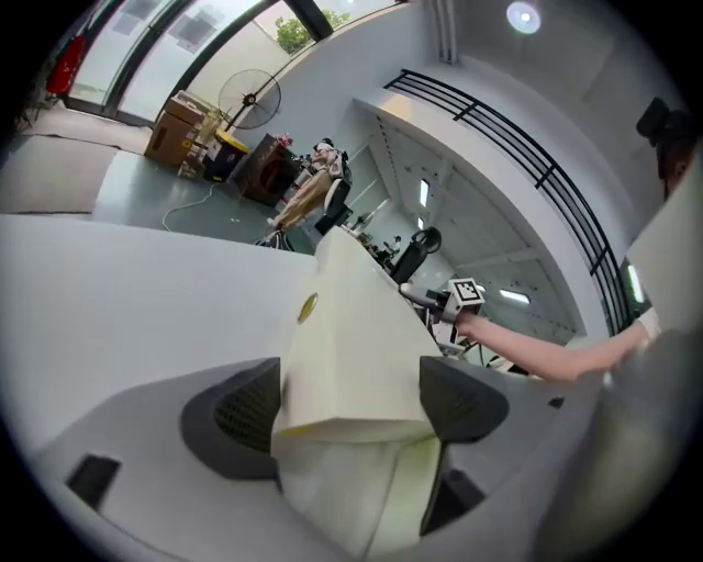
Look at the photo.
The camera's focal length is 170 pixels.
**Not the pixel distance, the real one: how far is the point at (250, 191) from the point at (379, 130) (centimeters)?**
Approximately 314.5 centimeters

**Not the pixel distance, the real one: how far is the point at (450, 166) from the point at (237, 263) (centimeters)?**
Approximately 310.5 centimeters

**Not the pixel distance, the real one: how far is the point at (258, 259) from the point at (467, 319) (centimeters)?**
Approximately 37.2 centimeters

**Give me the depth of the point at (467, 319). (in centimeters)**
Approximately 28.4 centimeters

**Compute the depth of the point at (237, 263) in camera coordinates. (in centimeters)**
Approximately 15.7 centimeters

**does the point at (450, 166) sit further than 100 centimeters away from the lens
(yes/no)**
Yes

